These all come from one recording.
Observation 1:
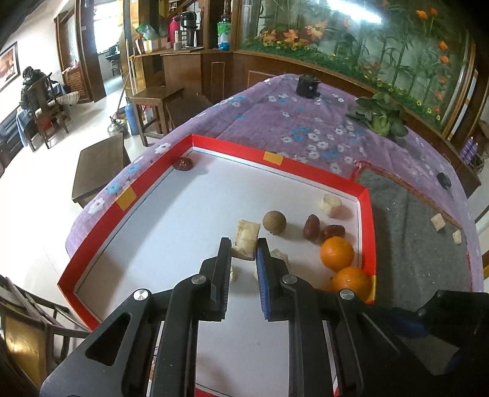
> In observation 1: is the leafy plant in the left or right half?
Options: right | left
right
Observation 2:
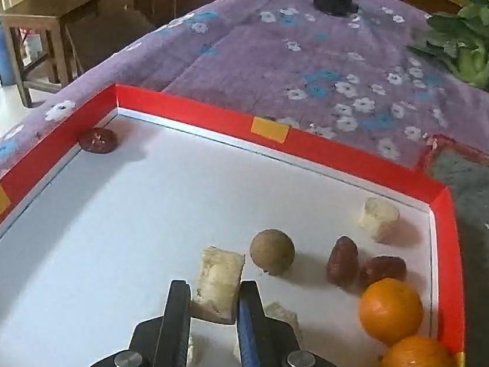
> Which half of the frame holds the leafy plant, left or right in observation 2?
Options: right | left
right
